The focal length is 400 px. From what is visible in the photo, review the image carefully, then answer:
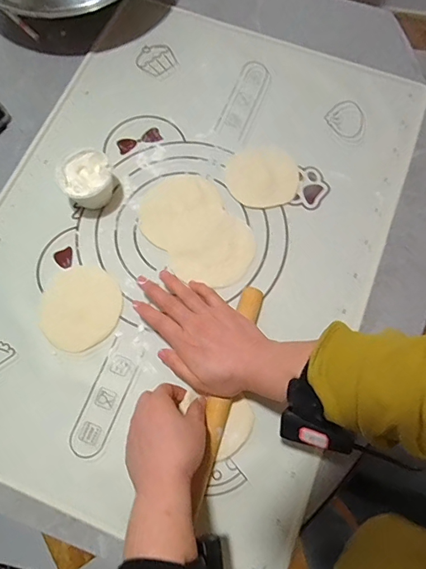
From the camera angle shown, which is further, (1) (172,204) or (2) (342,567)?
(1) (172,204)

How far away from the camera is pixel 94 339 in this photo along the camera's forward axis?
49.0cm

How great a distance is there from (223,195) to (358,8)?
0.409m

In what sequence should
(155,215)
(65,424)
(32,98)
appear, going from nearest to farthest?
(65,424), (155,215), (32,98)

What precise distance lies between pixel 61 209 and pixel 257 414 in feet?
1.197

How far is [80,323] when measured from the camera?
49.6cm

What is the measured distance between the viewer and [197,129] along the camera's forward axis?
58.7cm

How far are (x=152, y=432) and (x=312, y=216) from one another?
34.4 centimetres

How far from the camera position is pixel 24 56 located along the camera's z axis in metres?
0.631

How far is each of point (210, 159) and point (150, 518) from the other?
445 millimetres

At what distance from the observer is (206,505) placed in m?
0.437

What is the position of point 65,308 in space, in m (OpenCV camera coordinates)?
(-0.184, 0.030, 0.503)

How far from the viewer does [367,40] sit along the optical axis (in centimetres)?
63.2

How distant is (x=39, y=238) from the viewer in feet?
1.744

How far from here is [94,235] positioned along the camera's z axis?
53.0 cm

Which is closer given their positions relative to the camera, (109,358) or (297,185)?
(109,358)

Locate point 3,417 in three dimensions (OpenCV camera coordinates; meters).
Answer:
(-0.241, 0.153, 0.466)

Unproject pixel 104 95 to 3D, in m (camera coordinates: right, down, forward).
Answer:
(-0.162, -0.283, 0.605)

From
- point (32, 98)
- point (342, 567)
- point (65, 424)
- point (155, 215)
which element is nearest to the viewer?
point (342, 567)

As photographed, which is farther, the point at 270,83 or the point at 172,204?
the point at 270,83

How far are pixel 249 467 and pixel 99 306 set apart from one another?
25.9 cm

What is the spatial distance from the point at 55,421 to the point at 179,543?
0.778ft

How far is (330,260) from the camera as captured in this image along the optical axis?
52.8 cm
